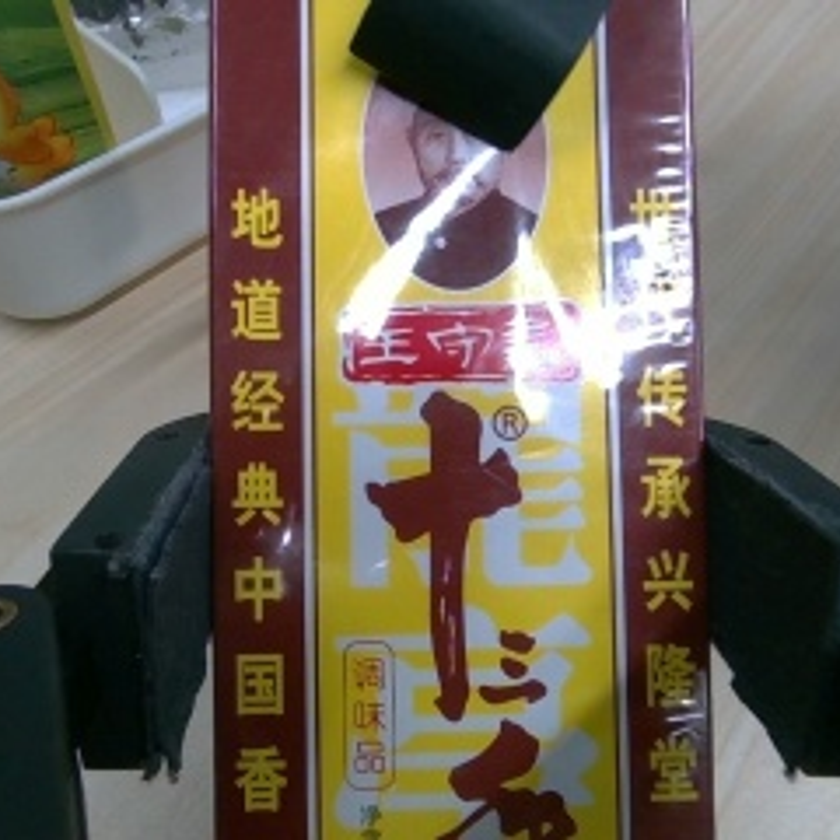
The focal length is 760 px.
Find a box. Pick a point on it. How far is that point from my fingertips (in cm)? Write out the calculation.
Where the fingertips would meet: at (453, 463), depth ≈ 11.2 cm
Box: at (460, 407), depth ≈ 8.0 cm
Ahead = object depth − fingertip depth = 8.0 − 11.2 = -3.2 cm
Right of the fingertips ≈ -0.2 cm
Down from the fingertips ≈ -0.8 cm
Distance = √(ahead² + right² + down²) = √((-3.2)² + (-0.2)² + (-0.8)²) = 3.3 cm
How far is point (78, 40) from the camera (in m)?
0.166
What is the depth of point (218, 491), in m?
0.079
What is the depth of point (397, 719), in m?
0.078
